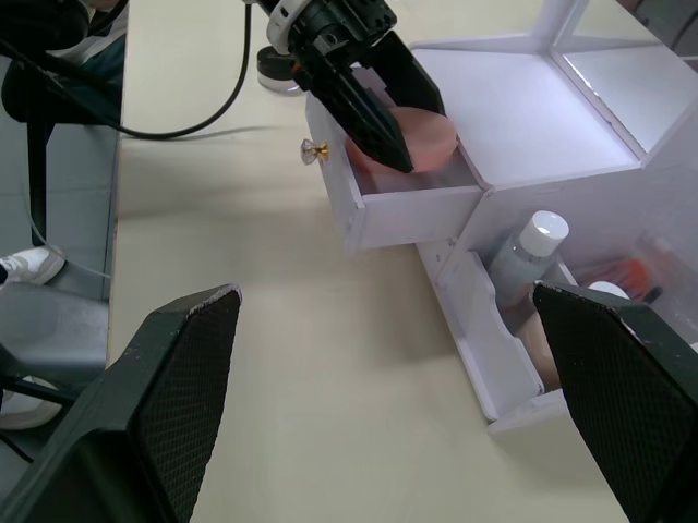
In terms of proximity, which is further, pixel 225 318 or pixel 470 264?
pixel 470 264

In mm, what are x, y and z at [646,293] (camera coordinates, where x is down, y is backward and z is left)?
(28, -343, -240)

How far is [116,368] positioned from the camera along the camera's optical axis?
0.06 metres

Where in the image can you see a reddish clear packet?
(633, 274)

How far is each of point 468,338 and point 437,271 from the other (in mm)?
55

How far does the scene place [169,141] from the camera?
1.430 feet

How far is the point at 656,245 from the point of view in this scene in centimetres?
34.1

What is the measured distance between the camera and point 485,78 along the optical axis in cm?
33.1

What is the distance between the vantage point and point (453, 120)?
0.29 meters

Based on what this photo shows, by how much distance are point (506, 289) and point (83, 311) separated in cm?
42.9

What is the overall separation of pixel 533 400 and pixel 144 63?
53.9 centimetres

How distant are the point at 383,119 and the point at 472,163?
0.07m

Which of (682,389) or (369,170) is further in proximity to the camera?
(369,170)

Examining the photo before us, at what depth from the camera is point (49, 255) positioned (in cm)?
107.6

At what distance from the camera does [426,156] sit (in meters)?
0.25

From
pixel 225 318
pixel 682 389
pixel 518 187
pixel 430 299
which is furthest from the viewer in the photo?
pixel 430 299

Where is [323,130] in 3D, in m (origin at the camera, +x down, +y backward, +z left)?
(-0.089, -0.295, 0.018)

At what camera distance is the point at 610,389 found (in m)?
0.07
